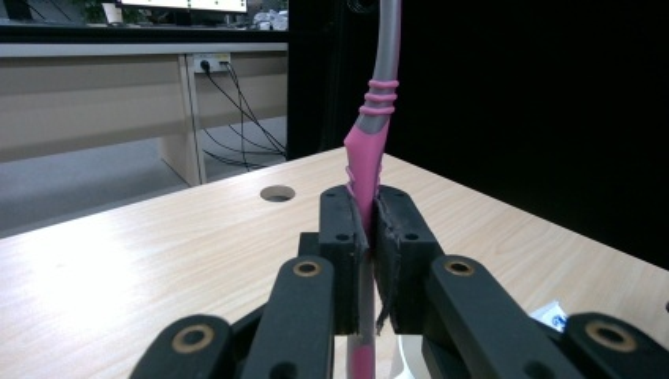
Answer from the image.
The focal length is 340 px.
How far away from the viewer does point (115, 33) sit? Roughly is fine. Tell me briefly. Roughly 104 centimetres from the viewpoint.
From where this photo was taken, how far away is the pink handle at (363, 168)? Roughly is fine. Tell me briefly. Maybe 10 centimetres.
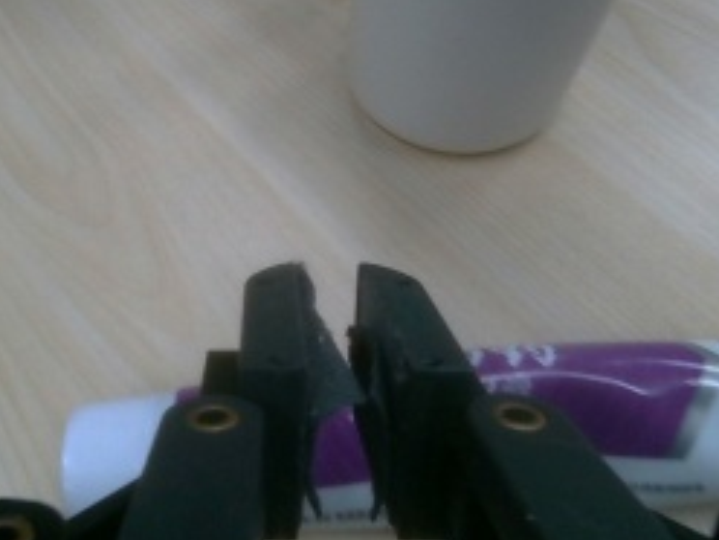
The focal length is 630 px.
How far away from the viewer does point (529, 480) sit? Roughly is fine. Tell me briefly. Roughly 6 centimetres from the viewpoint.
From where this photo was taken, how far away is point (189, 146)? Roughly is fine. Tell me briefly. Maybe 20 centimetres.
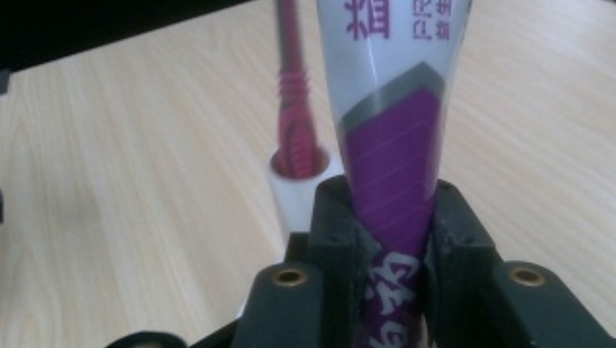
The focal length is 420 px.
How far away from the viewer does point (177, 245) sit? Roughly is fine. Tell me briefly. Roughly 25 centimetres from the viewpoint.
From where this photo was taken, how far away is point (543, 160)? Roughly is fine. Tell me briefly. Maybe 26 centimetres.
